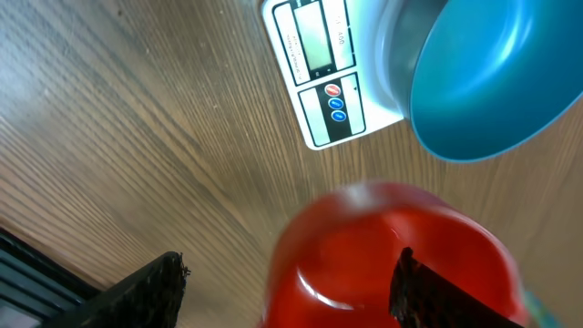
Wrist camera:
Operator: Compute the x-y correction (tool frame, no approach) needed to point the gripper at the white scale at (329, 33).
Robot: Right 3.0 centimeters, up 6.3 centimeters.
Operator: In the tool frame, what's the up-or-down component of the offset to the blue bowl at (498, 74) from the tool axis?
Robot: Up 2.8 centimeters.
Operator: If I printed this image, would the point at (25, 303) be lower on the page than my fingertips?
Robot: Yes.
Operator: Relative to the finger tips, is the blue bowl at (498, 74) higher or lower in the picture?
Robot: Higher.
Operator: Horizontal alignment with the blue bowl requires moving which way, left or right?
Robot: Right.
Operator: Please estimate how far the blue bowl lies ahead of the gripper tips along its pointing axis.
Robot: ~21.3 centimeters.
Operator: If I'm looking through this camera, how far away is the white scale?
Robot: ~23.7 centimeters.
